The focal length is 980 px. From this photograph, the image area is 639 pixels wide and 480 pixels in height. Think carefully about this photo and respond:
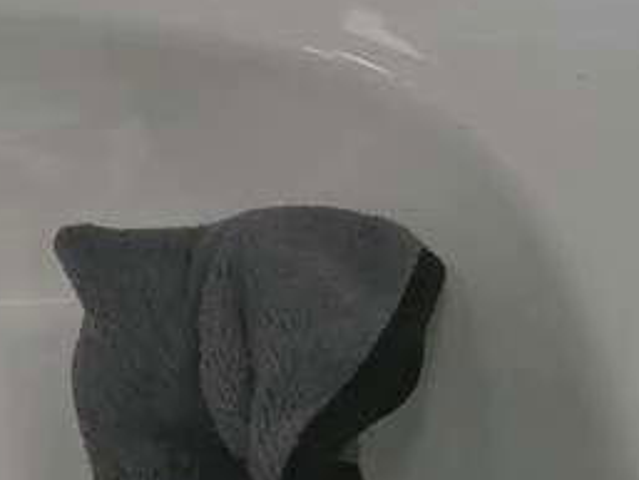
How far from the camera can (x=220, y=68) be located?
276 millimetres

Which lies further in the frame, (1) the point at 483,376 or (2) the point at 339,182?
(2) the point at 339,182

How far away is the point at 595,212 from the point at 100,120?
0.14 meters

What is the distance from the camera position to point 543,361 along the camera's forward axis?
226mm

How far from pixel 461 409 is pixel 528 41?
11.8cm

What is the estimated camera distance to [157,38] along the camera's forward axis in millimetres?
273

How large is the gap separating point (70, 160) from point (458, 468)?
0.463 ft

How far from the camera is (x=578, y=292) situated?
0.23 m

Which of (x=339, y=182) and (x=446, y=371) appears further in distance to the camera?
(x=339, y=182)

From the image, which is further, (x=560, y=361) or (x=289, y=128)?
(x=289, y=128)

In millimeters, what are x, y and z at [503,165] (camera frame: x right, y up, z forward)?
(48, 20, 259)

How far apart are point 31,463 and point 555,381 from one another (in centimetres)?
15.7

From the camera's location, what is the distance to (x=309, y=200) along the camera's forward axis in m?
0.28

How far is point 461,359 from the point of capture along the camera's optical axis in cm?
24.1

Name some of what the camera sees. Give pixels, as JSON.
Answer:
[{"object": "dark grey towel", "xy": [239, 344]}]

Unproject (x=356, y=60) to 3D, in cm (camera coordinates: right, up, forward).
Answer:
(1.0, 5.1, 27.9)

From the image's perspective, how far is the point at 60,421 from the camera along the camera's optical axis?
0.29m

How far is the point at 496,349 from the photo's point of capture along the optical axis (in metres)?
0.23
